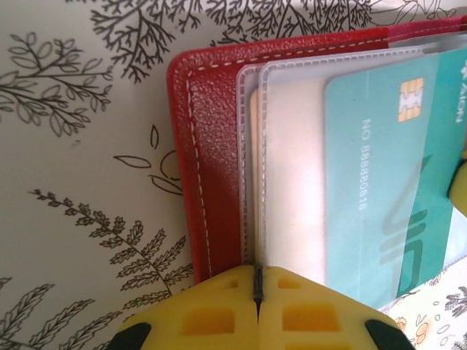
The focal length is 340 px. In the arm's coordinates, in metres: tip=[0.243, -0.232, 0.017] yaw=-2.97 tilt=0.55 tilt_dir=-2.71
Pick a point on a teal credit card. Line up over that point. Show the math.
Teal credit card: at (384, 145)
Where the gripper would land: (246, 272)
Offset right in the image ≈ 0.035 m
Offset up in the image ≈ 0.036 m
Image right, in the arm's axes = (cos(yaw), sin(yaw)) = (cos(-2.97), sin(-2.97)) = (-0.985, -0.171)
Image up, in the arm's axes = (-sin(yaw), cos(yaw)) = (0.171, -0.985)
Move = offset right × image right + offset up × image up = 0.035 × (-0.985, -0.171) + 0.036 × (0.171, -0.985) = (-0.028, -0.041) m
Goal = tip + move = (0.243, -0.232) + (-0.028, -0.041) = (0.215, -0.273) m
Distance to move = √((-0.028)² + (-0.041)²) = 0.050 m
Lined up to begin with (within 0.02 m)? 0.050 ≥ 0.02, so no
